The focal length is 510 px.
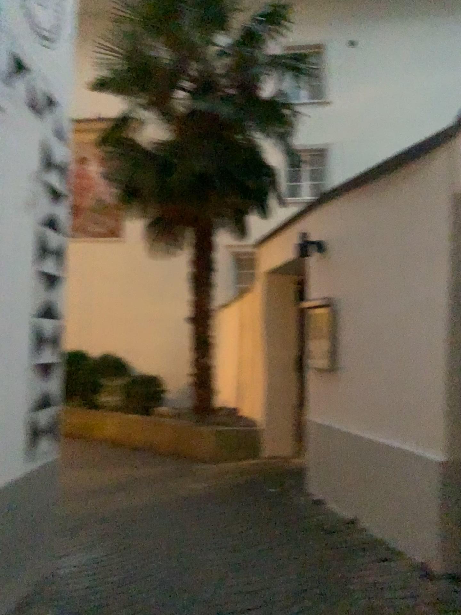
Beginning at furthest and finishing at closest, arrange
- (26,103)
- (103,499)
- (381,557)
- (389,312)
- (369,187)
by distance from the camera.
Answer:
1. (103,499)
2. (369,187)
3. (389,312)
4. (381,557)
5. (26,103)

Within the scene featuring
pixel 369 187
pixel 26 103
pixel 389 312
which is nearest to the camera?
pixel 26 103

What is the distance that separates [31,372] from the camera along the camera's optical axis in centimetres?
276

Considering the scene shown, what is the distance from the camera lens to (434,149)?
3.05m

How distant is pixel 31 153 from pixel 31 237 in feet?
1.45

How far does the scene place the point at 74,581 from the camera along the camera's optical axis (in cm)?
278

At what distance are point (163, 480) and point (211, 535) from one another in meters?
1.59

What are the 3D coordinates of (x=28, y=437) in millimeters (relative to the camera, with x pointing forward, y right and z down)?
(2750, -1074, 730)

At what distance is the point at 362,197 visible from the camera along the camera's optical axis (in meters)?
3.80

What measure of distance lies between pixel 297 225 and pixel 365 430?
6.66ft

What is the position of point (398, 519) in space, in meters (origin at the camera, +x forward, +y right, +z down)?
(3.06, 1.01, 1.30)

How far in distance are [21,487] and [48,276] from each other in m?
1.23

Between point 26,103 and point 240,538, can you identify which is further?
point 240,538

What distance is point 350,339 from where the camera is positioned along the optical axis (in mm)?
3807

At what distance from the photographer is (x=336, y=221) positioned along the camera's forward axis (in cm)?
413

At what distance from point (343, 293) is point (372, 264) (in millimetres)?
406

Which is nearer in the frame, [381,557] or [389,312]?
[381,557]

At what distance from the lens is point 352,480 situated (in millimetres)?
3604

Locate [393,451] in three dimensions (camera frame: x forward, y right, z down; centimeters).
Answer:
(318, 102, 93)

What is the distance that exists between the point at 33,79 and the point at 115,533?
290 cm

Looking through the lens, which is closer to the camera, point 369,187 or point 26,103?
point 26,103

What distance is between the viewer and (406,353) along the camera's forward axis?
3174 millimetres

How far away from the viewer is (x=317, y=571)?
2871 mm
